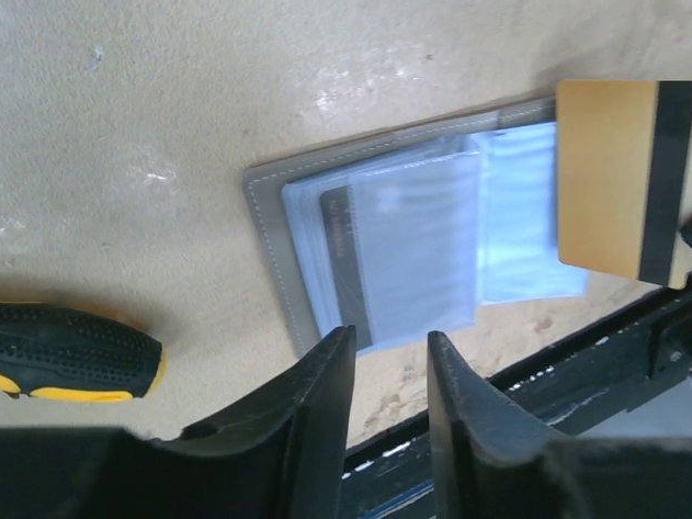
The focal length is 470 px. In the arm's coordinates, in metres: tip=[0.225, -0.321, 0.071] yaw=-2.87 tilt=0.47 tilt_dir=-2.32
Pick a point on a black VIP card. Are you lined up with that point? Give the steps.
Black VIP card: at (335, 198)
Where the gripper would land: (345, 257)
Error right in the picture ≈ -0.003 m
Error up in the picture ≈ 0.027 m
Picture right, in the arm's axes = (cos(yaw), sin(yaw)) = (cos(-2.87), sin(-2.87)) = (-0.963, -0.268)
Picture up, in the arm's axes = (-sin(yaw), cos(yaw)) = (0.268, -0.963)
Move = error right · picture right + error up · picture up = -0.003 · (-0.963, -0.268) + 0.027 · (0.268, -0.963) = (0.010, -0.025) m
Goal = tip + move = (0.225, -0.321) + (0.010, -0.025) = (0.235, -0.346) m
Distance to move = √(0.010² + (-0.025)²) = 0.027 m
Lined up (within 0.02 m)? 0.027 ≥ 0.02, so no
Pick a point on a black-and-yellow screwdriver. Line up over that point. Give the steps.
Black-and-yellow screwdriver: at (47, 351)
Where the gripper would land: (345, 257)
Error right in the picture ≈ -0.100 m
Error up in the picture ≈ -0.002 m
Picture right, in the arm's axes = (cos(yaw), sin(yaw)) = (cos(-2.87), sin(-2.87)) = (-0.963, -0.268)
Picture up, in the arm's axes = (-sin(yaw), cos(yaw)) = (0.268, -0.963)
Move = error right · picture right + error up · picture up = -0.100 · (-0.963, -0.268) + (-0.002) · (0.268, -0.963) = (0.096, 0.029) m
Goal = tip + move = (0.225, -0.321) + (0.096, 0.029) = (0.321, -0.292) m
Distance to move = √(0.096² + 0.029²) = 0.100 m
Lined up before the move (within 0.02 m)? 0.100 ≥ 0.02, so no
